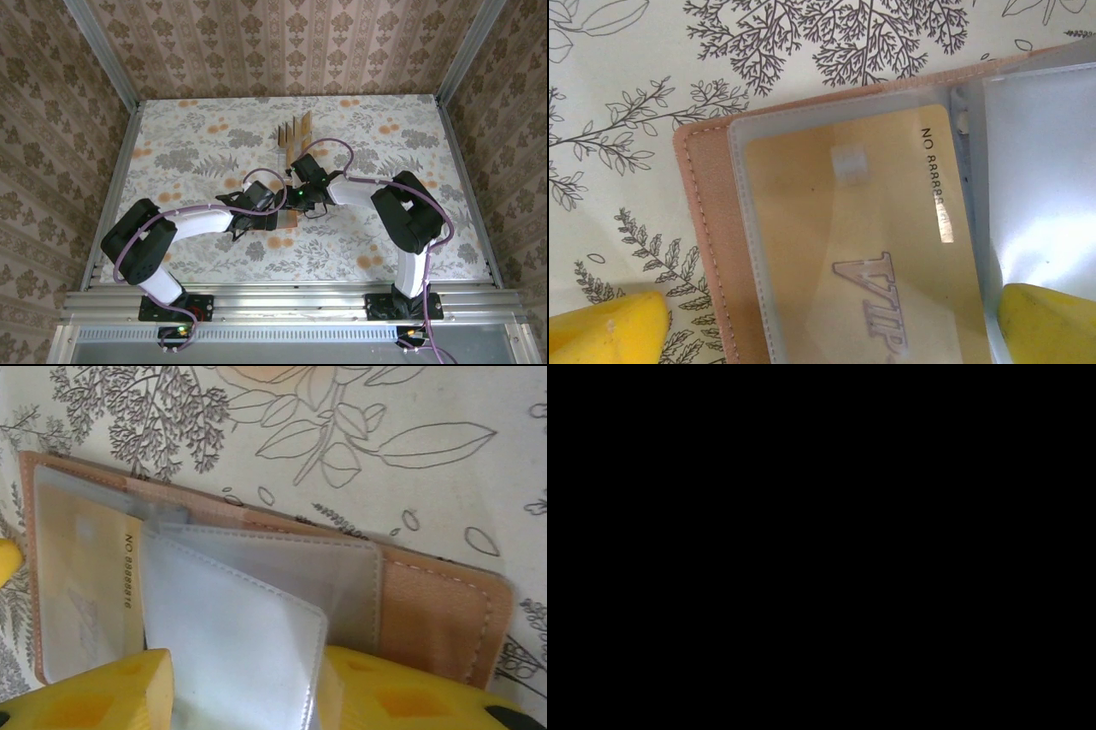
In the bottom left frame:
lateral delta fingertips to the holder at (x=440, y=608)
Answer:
right: 40 mm
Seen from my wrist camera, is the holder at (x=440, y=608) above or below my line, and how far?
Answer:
up: 21 mm
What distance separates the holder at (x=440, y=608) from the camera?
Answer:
80 mm
